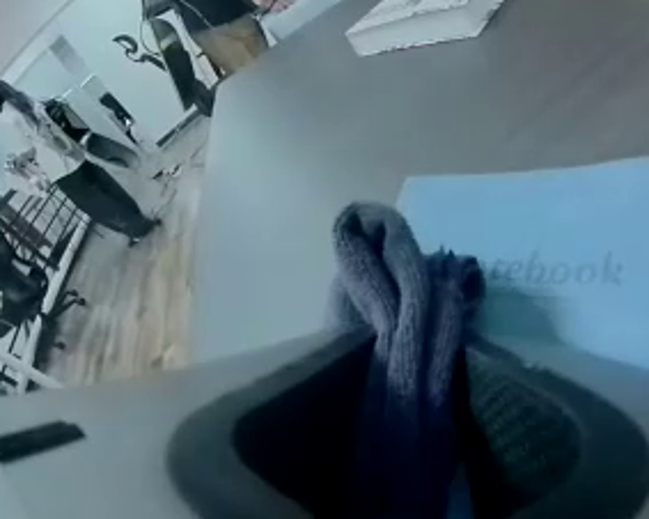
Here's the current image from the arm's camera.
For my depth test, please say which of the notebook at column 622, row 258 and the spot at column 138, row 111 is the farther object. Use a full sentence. Between the notebook at column 622, row 258 and the spot at column 138, row 111, the one lying at greater depth is the spot at column 138, row 111.
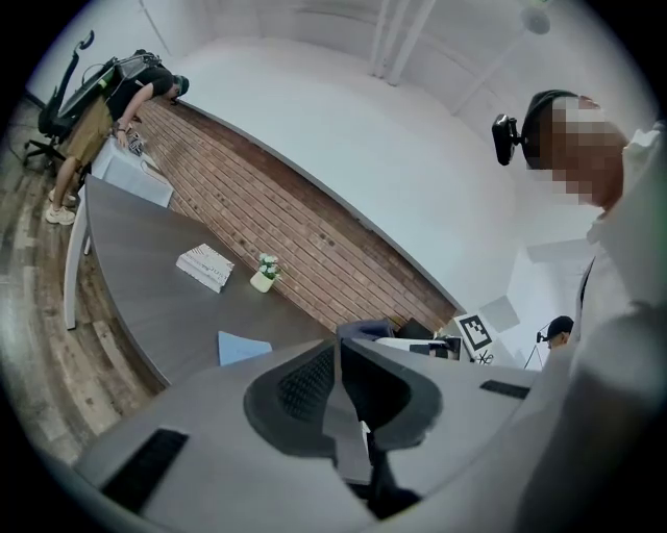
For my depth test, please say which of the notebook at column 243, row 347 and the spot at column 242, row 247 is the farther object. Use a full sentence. Between the notebook at column 243, row 347 and the spot at column 242, row 247, the one lying at greater depth is the spot at column 242, row 247.
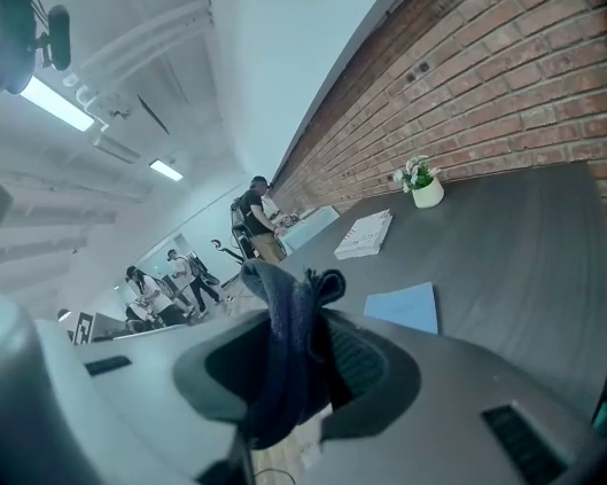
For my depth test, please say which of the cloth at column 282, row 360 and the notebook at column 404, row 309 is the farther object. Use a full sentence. Between the cloth at column 282, row 360 and the notebook at column 404, row 309, the one lying at greater depth is the notebook.
